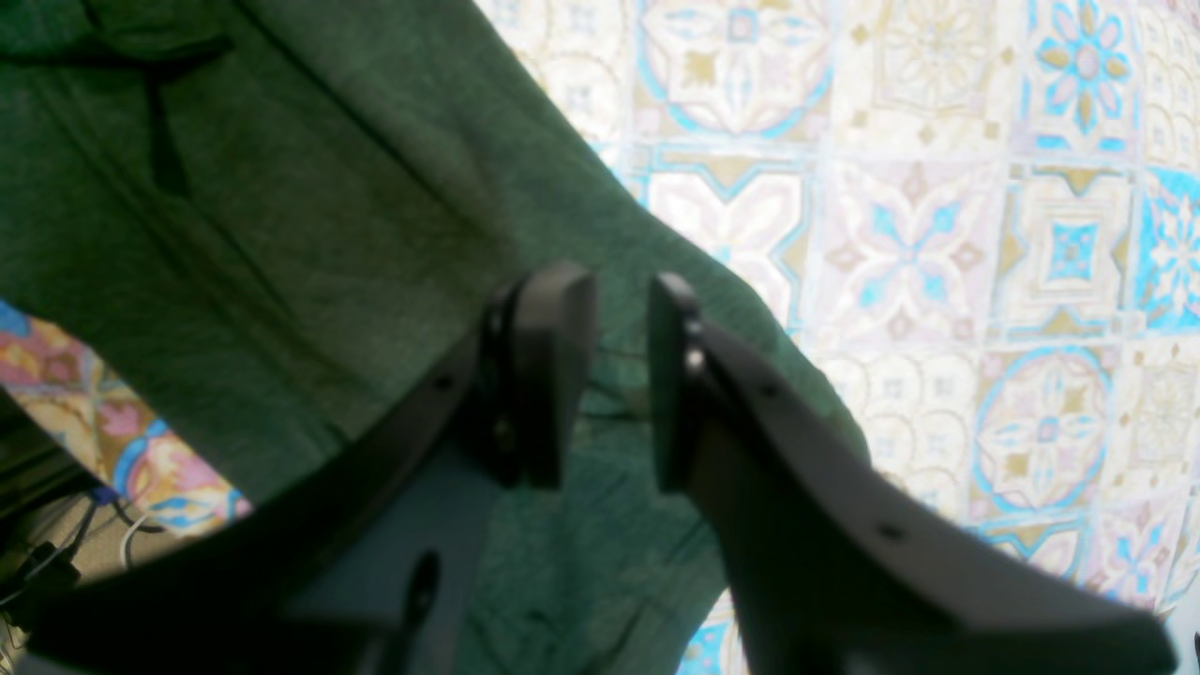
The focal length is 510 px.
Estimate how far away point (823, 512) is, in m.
0.06
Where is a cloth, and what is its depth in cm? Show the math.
Location: (285, 190)
Edges: (229, 480), (543, 95)
Size in pixels = sqrt((543 - 229)**2 + (480 - 95)**2) = 497 px
True size ~ 17.9 cm
Distance = focal length * true size / size in pixels = 510 * 17.9 / 497 = 18.4 cm
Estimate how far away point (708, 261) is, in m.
0.20
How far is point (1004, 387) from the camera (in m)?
0.25
